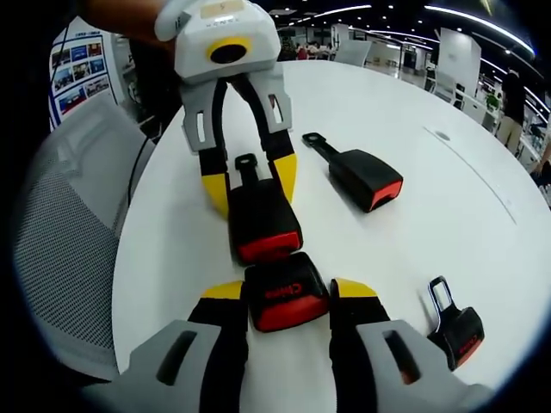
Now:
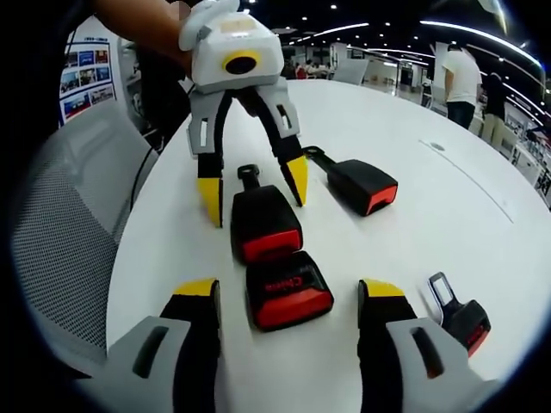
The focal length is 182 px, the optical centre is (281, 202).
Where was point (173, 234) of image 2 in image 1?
[172, 231]
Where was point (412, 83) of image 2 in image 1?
[416, 66]
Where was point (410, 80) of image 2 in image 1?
[413, 63]
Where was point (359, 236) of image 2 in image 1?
[361, 233]
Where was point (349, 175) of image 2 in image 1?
[352, 168]
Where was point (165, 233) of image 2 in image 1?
[164, 230]
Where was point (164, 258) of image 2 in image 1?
[165, 257]
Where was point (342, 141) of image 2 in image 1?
[344, 127]
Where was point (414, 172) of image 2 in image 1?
[419, 163]
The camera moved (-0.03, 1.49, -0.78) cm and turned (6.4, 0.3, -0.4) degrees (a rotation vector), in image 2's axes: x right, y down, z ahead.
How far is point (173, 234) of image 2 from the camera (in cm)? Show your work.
In image 1: (172, 231)
Lens distortion: too large to triangulate
Depth ~ 17.9 cm
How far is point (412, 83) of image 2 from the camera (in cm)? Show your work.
In image 1: (416, 66)
Lens distortion: too large to triangulate
Depth ~ 355.3 cm
